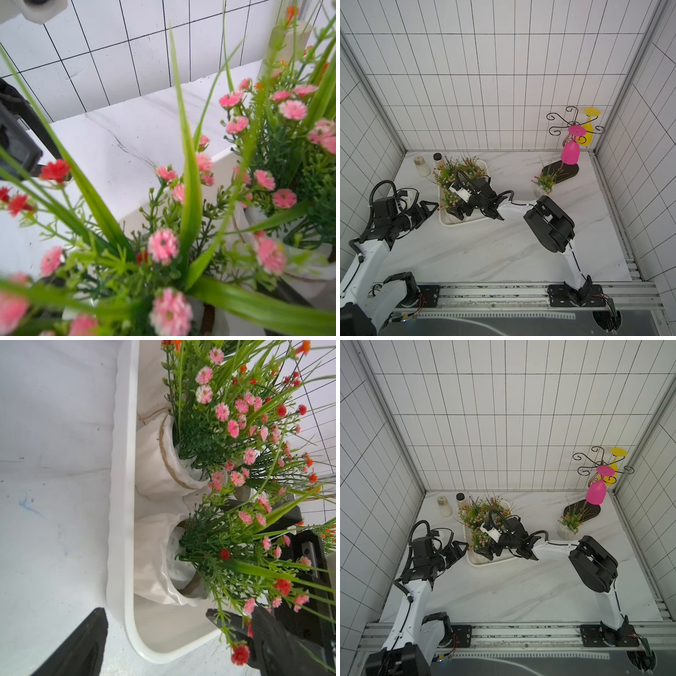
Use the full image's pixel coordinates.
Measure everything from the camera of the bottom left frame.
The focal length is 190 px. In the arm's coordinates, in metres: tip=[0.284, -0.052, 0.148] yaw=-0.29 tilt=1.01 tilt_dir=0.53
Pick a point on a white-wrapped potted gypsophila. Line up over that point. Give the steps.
White-wrapped potted gypsophila: pixel (153, 561)
Where the gripper would land: (77, 584)
Error right in the image ≈ 0.034 m
Error up in the image ≈ 0.022 m
Image right, in the arm's axes = (cos(yaw), sin(yaw)) = (cos(-0.29), sin(-0.29)) = (0.958, -0.286)
Image up, in the arm's axes = (-sin(yaw), cos(yaw)) = (0.286, 0.958)
Move = error right × image right + error up × image up = 0.034 × (0.958, -0.286) + 0.022 × (0.286, 0.958) = (0.039, 0.011) m
Goal = tip + move = (0.284, -0.052) + (0.039, 0.011) = (0.323, -0.041) m
Distance to move = √(0.039² + 0.011²) = 0.041 m
Already lined up (within 0.02 m)? 0.041 ≥ 0.02, so no
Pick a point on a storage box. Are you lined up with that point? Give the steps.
Storage box: pixel (122, 485)
Where the gripper would land: (77, 584)
Error right in the image ≈ 0.003 m
Error up in the image ≈ 0.079 m
Image right, in the arm's axes = (cos(yaw), sin(yaw)) = (cos(-0.29), sin(-0.29)) = (0.958, -0.286)
Image up, in the arm's axes = (-sin(yaw), cos(yaw)) = (0.286, 0.958)
Move = error right × image right + error up × image up = 0.003 × (0.958, -0.286) + 0.079 × (0.286, 0.958) = (0.025, 0.075) m
Goal = tip + move = (0.284, -0.052) + (0.025, 0.075) = (0.309, 0.023) m
Distance to move = √(0.025² + 0.075²) = 0.079 m
Lined up (within 0.02 m)? 0.079 ≥ 0.02, so no
